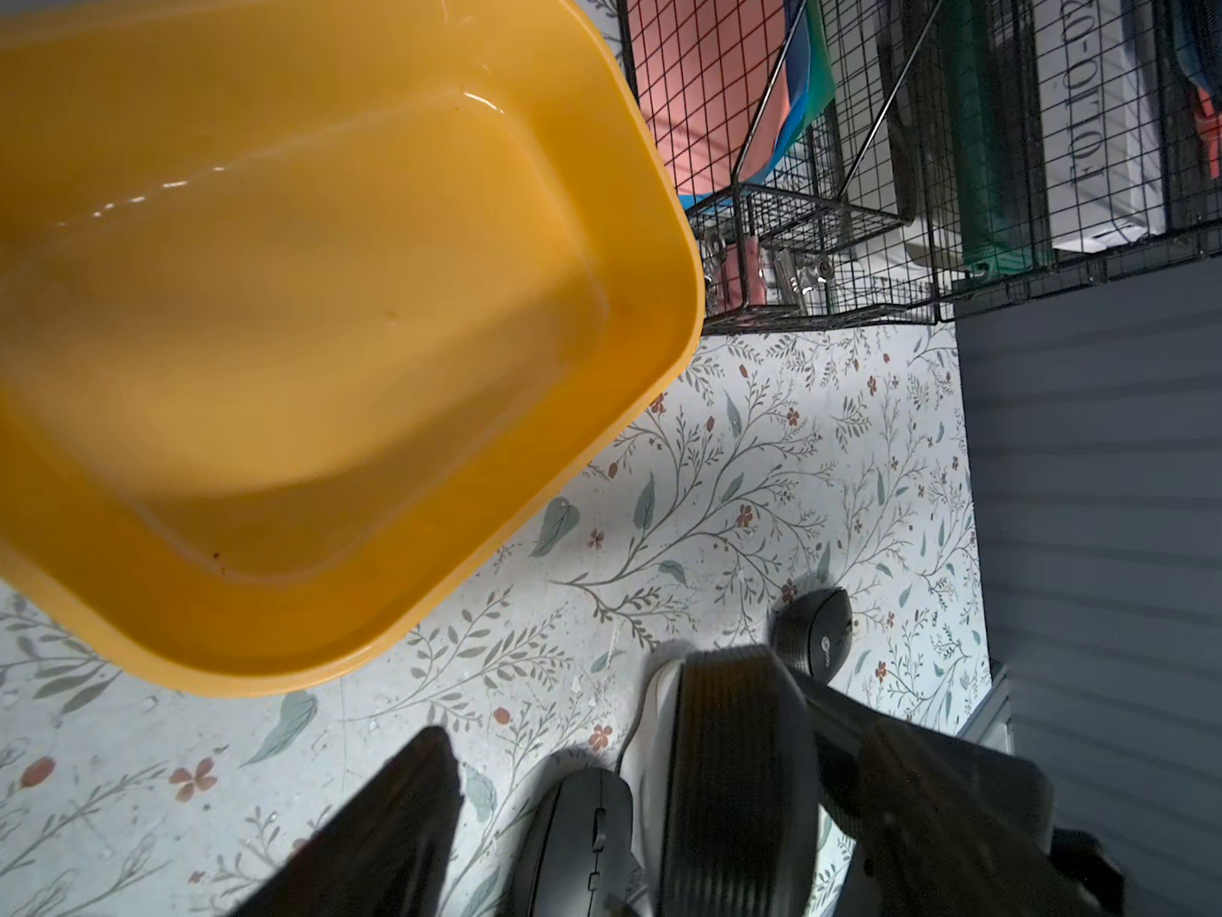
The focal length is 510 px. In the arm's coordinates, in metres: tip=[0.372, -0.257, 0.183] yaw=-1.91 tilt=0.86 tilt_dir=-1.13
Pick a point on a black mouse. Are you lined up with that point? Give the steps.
Black mouse: at (816, 622)
Where the gripper would land if lowered straight down: (413, 614)
Gap right in the picture ≈ 0.267 m
Gap up in the picture ≈ -0.035 m
Picture right, in the arm's axes = (cos(yaw), sin(yaw)) = (cos(-1.91), sin(-1.91)) = (-0.333, -0.943)
Picture up, in the arm's axes = (-sin(yaw), cos(yaw)) = (0.943, -0.333)
Move = gap right × picture right + gap up × picture up = 0.267 × (-0.333, -0.943) + (-0.035) × (0.943, -0.333) = (-0.122, -0.240) m
Goal = tip + move = (0.372, -0.257) + (-0.122, -0.240) = (0.250, -0.497) m
Distance to move = √((-0.122)² + (-0.240)²) = 0.269 m
Lined up (within 0.02 m)? 0.269 ≥ 0.02, so no
